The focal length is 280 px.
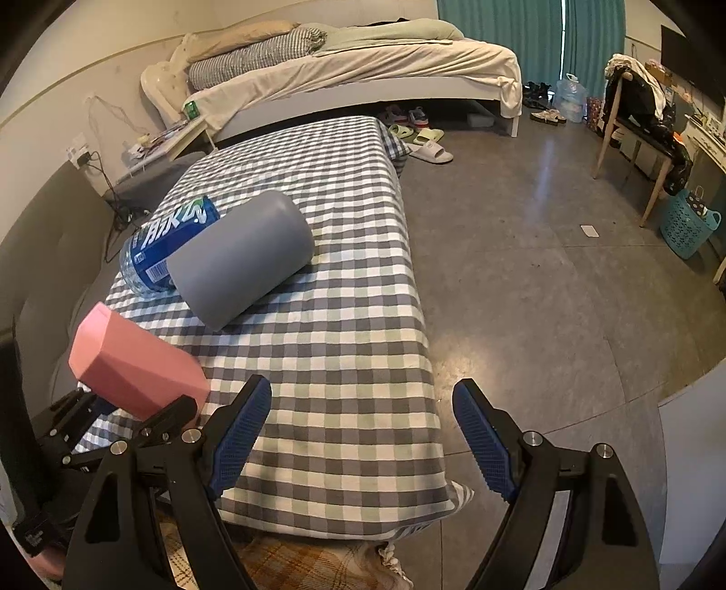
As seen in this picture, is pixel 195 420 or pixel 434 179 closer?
pixel 195 420

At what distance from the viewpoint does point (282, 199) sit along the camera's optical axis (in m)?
0.18

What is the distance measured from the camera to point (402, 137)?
54.81 inches

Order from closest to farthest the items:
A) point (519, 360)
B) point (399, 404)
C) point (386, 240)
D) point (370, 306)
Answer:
1. point (399, 404)
2. point (370, 306)
3. point (386, 240)
4. point (519, 360)

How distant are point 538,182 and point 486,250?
62.4cm

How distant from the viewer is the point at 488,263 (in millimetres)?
843

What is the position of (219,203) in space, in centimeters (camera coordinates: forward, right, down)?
(32.2, -19.0, -13.5)

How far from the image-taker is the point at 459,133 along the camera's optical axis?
140.7 cm

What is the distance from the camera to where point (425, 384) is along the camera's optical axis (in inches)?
6.40

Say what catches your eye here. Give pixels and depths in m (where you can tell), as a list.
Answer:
- pink cup (132, 363): 0.113 m
- sofa (36, 254)
- bed (363, 68): 1.063 m

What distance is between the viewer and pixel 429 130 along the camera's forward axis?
1347 millimetres

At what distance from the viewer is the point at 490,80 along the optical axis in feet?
3.41

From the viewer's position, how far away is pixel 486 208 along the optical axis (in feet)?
3.25

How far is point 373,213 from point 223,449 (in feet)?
0.77

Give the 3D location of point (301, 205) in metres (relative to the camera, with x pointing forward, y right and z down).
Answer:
(0.282, -0.065, -0.106)

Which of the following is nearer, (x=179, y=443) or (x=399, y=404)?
(x=179, y=443)

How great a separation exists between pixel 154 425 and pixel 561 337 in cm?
88.3

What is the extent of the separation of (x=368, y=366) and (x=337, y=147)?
0.33 metres
